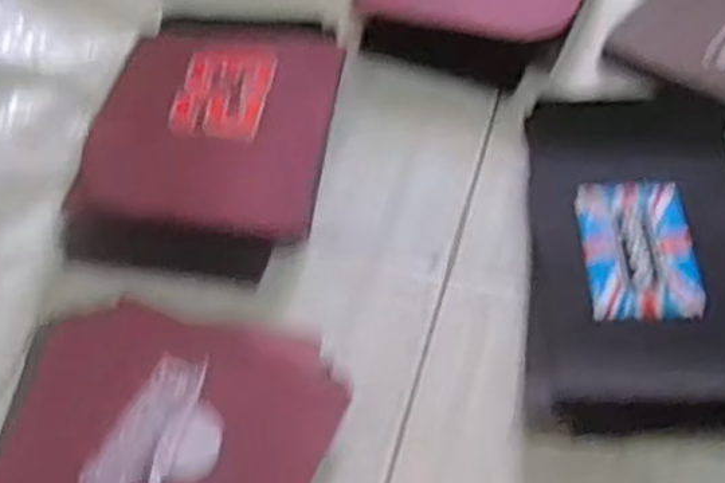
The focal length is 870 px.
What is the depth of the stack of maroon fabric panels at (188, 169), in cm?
78.6
